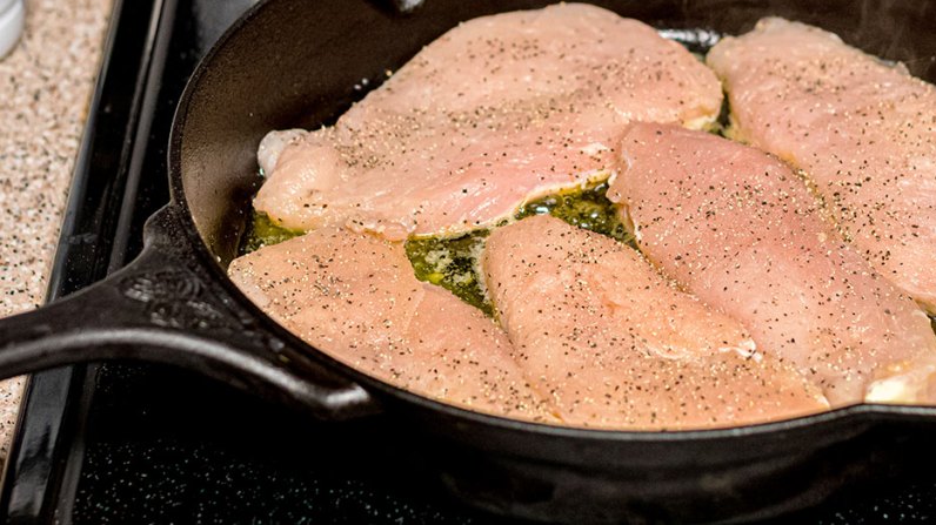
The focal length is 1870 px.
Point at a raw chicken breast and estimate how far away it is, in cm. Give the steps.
Position in the image: (487, 123)
Edge pixels: (255, 203), (689, 55)
Size in pixels = sqrt((689 - 255)^2 + (203 - 55)^2) = 459 px
Physical size: about 15.2 cm
Distance from the camera = focal length * physical size / size in pixels = 1870 * 15.2 / 459 = 61.9 cm
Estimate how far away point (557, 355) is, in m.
0.542
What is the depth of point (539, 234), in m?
0.579
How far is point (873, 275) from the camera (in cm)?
57.3
